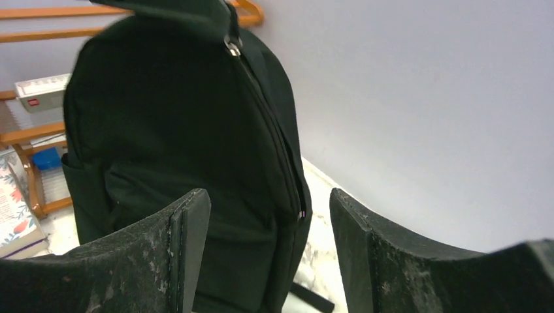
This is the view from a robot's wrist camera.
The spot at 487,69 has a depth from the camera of 0.380 m.
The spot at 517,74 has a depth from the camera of 0.361 m.
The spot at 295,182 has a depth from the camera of 0.270 m.
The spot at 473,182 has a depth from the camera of 0.466 m.
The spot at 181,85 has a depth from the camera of 0.262 m.
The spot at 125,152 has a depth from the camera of 0.317 m.
